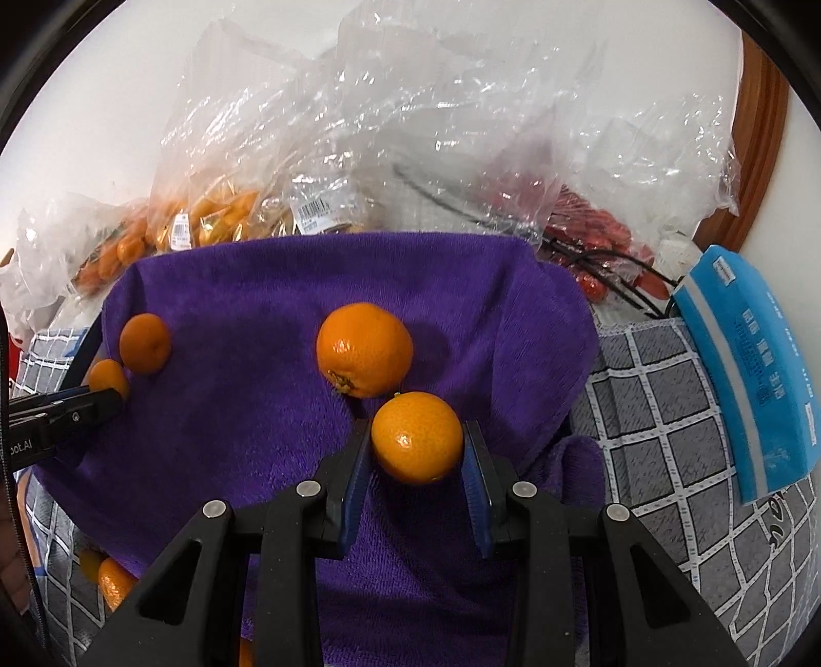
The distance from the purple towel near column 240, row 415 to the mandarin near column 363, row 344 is 8cm.
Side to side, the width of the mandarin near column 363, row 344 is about 4cm.
